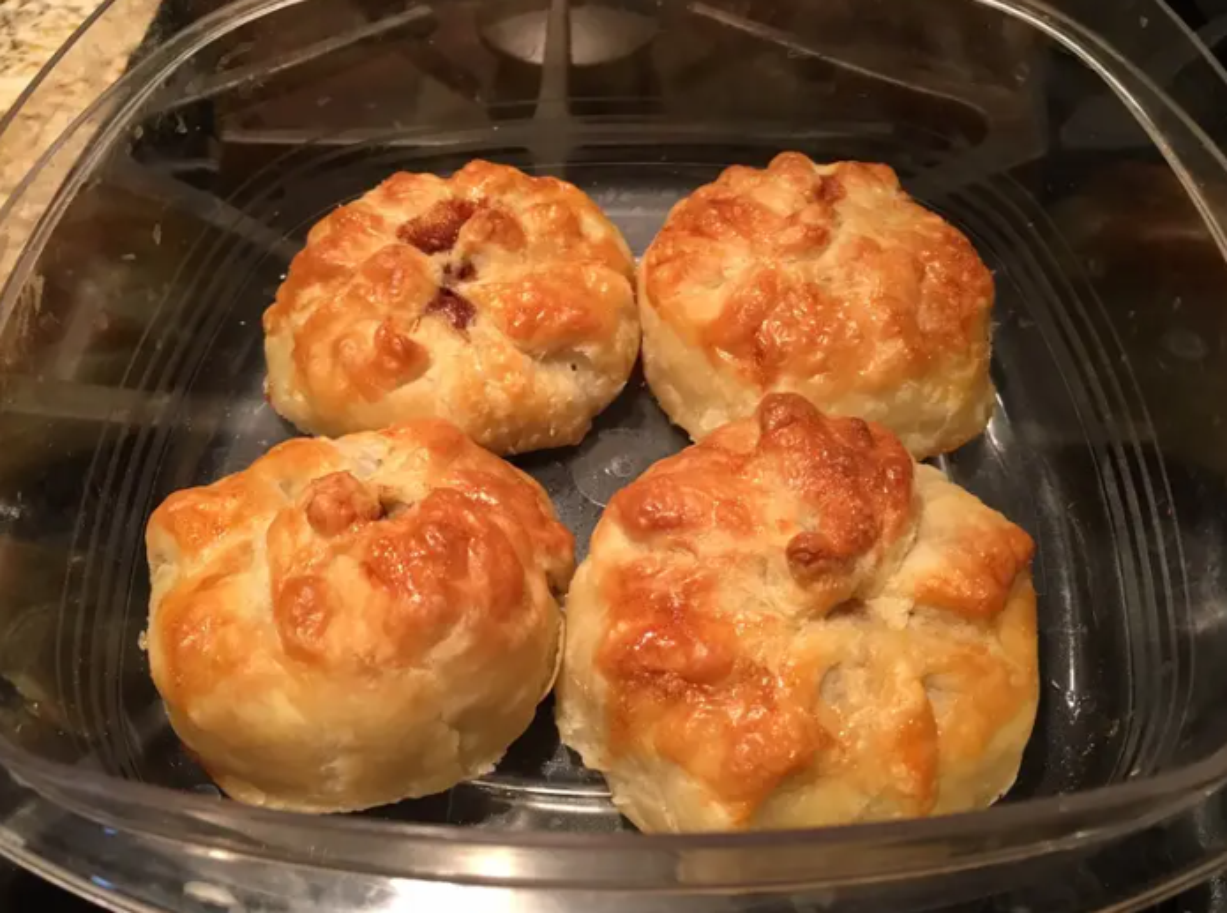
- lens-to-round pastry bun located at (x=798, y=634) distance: 31 centimeters
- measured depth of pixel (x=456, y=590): 31 centimeters
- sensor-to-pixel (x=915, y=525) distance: 33 centimeters
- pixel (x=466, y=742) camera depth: 32 centimeters
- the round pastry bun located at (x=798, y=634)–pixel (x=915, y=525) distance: 4 centimeters
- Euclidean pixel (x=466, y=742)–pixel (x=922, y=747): 9 centimeters
